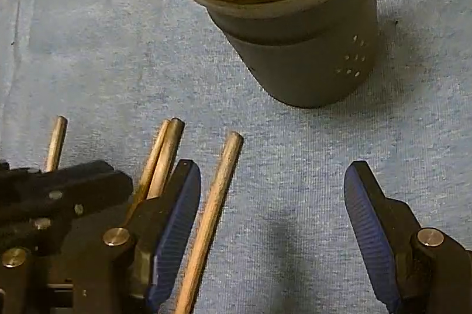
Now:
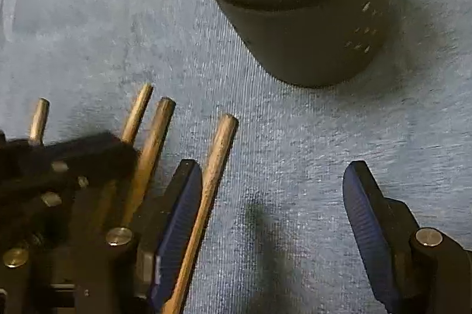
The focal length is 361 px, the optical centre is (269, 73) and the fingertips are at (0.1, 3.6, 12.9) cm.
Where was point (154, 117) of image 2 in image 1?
[165, 135]
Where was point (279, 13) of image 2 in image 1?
[280, 47]
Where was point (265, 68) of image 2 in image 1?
[268, 91]
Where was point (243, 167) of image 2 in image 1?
[247, 178]
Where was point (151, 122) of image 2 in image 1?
[161, 140]
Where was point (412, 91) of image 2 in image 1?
[399, 110]
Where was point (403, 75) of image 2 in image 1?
[391, 96]
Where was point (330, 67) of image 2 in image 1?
[325, 90]
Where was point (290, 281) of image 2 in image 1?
[291, 279]
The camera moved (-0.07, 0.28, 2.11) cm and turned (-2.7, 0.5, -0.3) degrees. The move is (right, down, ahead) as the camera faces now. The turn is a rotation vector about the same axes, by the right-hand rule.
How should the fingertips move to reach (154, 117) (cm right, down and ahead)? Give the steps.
Same point in image 1: (165, 135)
Lens distortion: small
Corrected for the turn = (165, 135) rotated by (2.7, -0.5, 0.3) degrees = (162, 117)
Disparity in x = 162 - 154 = 8 px, too small to triangulate
Depth by eye: about 18.2 cm
Right of the camera: about -6.0 cm
Down from the camera: about 2.3 cm
From the fingertips = (right, down, depth) - fingertips = (-6.0, 2.3, 18.2) - (0.1, 3.6, 12.9) = (-6.1, -1.3, 5.3) cm
Between the fingers? no
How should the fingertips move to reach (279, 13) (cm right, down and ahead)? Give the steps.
Same point in image 1: (280, 47)
Lens distortion: small
Corrected for the turn = (280, 47) rotated by (2.7, -0.5, 0.3) degrees = (277, 30)
Disparity in y = 30 - 13 = 17 px
Pixels from centre = 30 - 73 = -43 px
Depth = (focal length * move down - pixels from centre * move ahead) / disparity = (361 * 0.28 - (-43) * 2.11) / 17 = (101.08 - (-90.73)) / 17 = 191.81 / 17 = 11.3 cm
Right of the camera = (x - centre x) * depth / focal length = (279 - 269) * 11.3 / 361 = 0.3 cm
Down from the camera = (y - centre y) * depth / focal length = (13 - 73) * 11.3 / 361 = -1.9 cm
From the fingertips = (right, down, depth) - fingertips = (0.3, -1.9, 11.3) - (0.1, 3.6, 12.9) = (0.2, -5.5, -1.6) cm
Between the fingers? no
